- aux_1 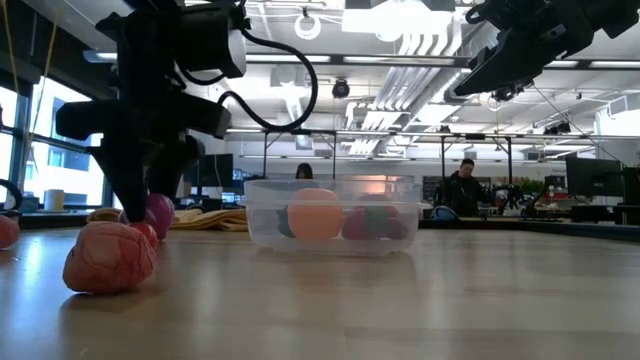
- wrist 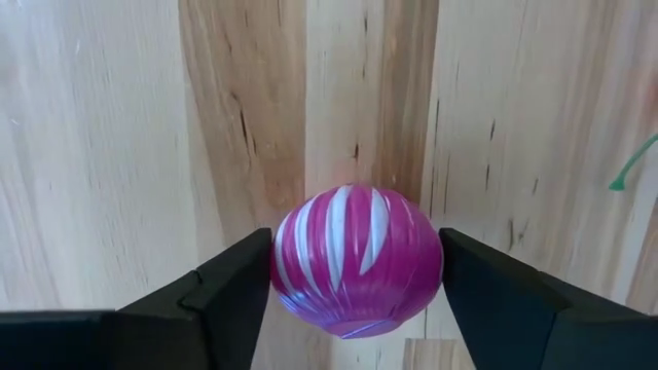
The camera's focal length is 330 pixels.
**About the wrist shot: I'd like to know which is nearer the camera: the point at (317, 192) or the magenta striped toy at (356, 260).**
The magenta striped toy at (356, 260)

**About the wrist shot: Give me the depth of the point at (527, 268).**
About 7.7 centimetres

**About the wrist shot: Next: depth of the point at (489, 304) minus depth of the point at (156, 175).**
About -4.9 centimetres

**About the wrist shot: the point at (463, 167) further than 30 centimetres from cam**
No

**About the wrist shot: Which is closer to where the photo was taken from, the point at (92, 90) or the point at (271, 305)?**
The point at (92, 90)

